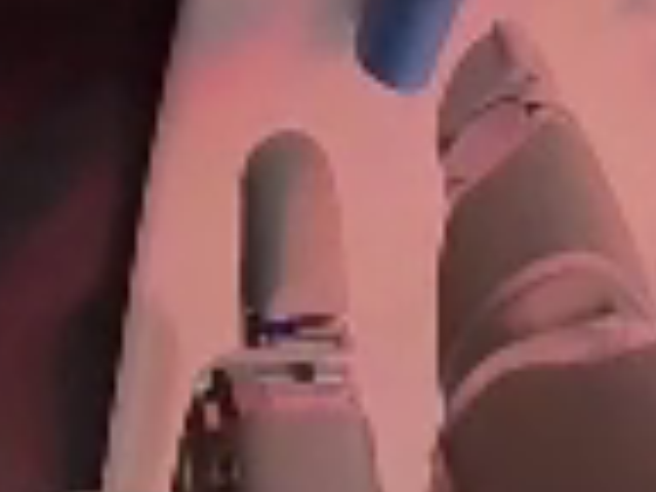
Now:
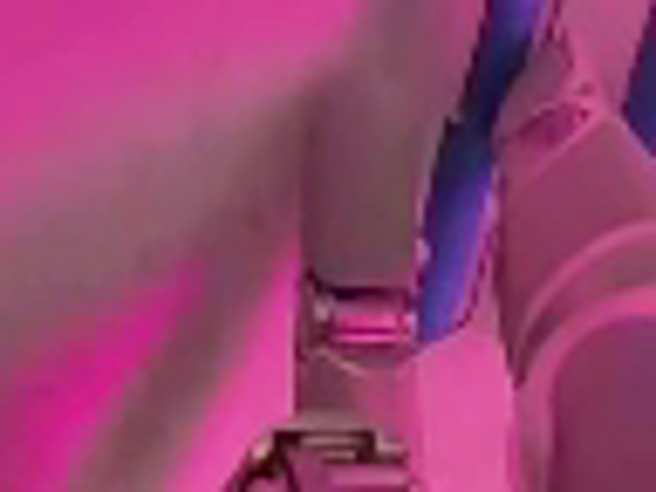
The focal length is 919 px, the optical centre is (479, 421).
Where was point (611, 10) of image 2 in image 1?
out of view
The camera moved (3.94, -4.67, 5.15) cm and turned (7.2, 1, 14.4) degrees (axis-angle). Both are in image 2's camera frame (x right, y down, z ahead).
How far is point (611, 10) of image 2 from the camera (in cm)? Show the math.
Same point in image 1: out of view, so can't triangulate
Depth ≈ 14.0 cm
